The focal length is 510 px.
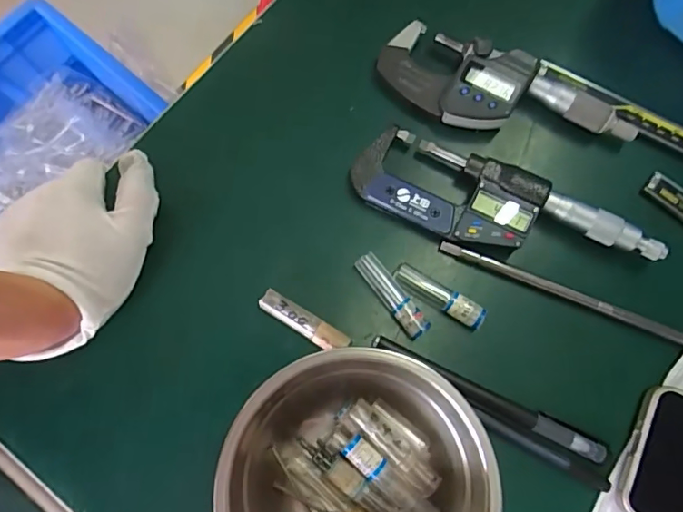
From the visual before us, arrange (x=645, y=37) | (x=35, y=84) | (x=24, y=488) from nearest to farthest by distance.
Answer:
(x=24, y=488) → (x=645, y=37) → (x=35, y=84)

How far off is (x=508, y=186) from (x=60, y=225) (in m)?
0.26

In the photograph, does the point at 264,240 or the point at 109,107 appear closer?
the point at 264,240

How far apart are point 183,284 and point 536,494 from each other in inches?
9.27

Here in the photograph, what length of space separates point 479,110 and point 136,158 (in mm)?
212

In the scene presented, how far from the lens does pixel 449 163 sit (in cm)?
32.2

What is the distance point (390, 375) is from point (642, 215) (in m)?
0.19

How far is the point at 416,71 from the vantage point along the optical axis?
328 millimetres

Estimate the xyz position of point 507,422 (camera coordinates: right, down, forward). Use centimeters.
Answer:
(9.3, 9.4, 29.0)

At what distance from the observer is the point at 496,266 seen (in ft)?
1.02

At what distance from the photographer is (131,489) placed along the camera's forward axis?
28.9 cm

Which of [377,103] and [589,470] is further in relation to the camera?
[377,103]

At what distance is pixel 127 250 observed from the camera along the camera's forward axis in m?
0.29

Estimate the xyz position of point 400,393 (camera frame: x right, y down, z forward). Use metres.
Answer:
(0.031, 0.074, 0.275)

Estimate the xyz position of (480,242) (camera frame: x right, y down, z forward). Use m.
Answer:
(0.081, -0.008, 0.302)

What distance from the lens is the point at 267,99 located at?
334mm

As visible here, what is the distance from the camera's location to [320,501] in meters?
0.27

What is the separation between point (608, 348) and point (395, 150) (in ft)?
0.57

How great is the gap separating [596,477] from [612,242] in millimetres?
132

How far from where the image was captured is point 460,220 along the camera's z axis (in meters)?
0.30

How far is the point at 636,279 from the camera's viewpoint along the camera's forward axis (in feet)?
1.03

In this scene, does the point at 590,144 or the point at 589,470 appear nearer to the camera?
the point at 589,470

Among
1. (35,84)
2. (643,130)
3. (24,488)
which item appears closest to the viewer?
(24,488)
